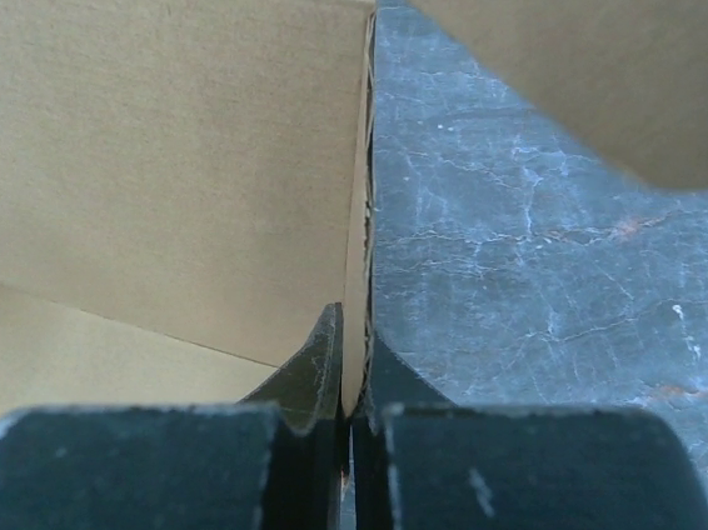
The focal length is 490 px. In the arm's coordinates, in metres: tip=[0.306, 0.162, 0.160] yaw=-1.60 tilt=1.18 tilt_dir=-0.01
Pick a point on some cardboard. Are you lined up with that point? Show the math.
Cardboard: pixel (29, 350)
Going straight down, the gripper lands at: (359, 361)
Gap right in the picture ≈ -0.198 m
Gap up in the picture ≈ 0.007 m
Picture right, in the arm's axes = (cos(yaw), sin(yaw)) = (cos(-1.60), sin(-1.60)) = (-0.029, -1.000)
Picture up, in the arm's axes = (-sin(yaw), cos(yaw)) = (1.000, -0.029)
Move = gap right × picture right + gap up × picture up = -0.198 × (-0.029, -1.000) + 0.007 × (1.000, -0.029) = (0.013, 0.198) m
New position = tip + move = (0.306, 0.162) + (0.013, 0.198) = (0.319, 0.360) m
Distance to move = √(0.013² + 0.198²) = 0.198 m
Lined up (within 0.02 m)? 0.198 ≥ 0.02, so no
